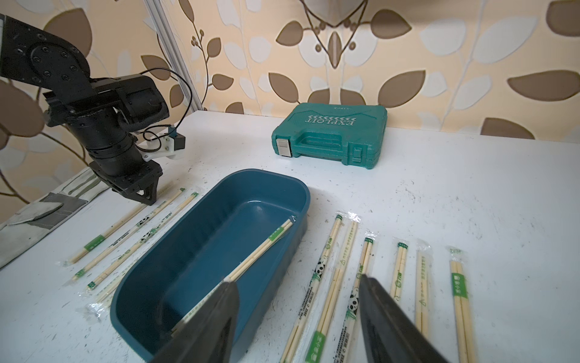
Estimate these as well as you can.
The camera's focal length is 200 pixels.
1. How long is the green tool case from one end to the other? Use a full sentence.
The estimate for the length of the green tool case is 0.24m.
